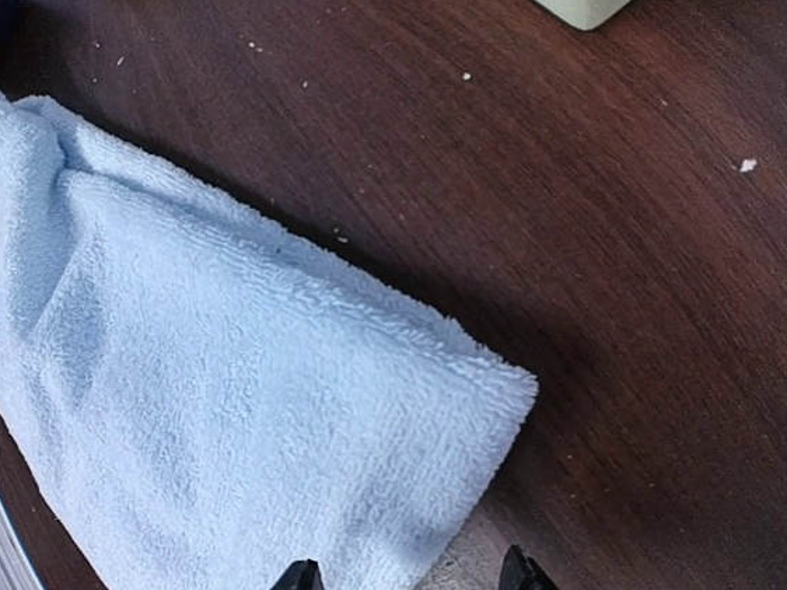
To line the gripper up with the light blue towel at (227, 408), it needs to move 53 mm to the left.
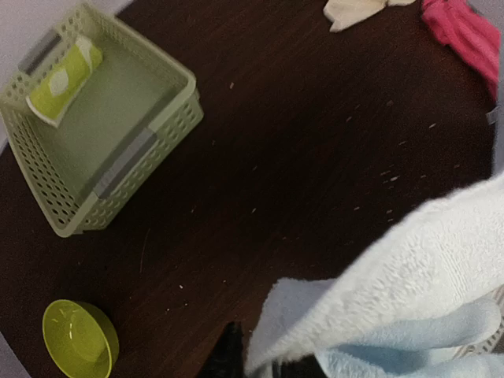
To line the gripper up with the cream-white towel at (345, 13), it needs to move 125 mm to the right.
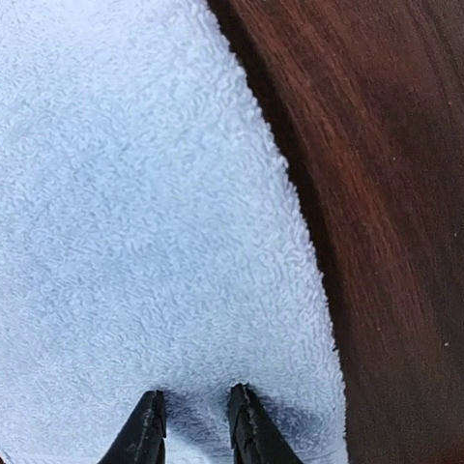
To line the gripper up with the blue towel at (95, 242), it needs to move 27 mm to the left.
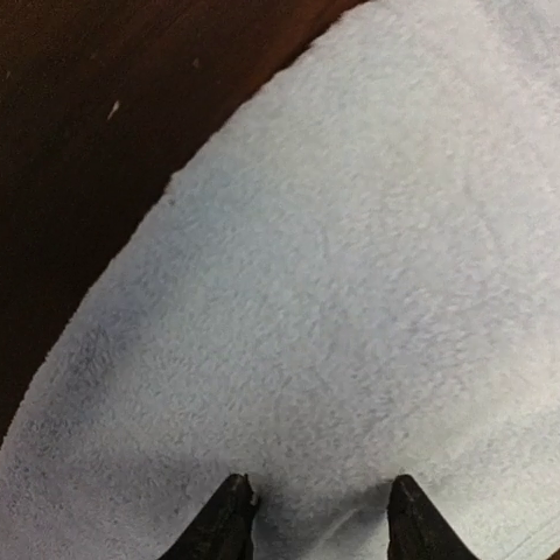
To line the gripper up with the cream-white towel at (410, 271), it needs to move 22 mm to the right.
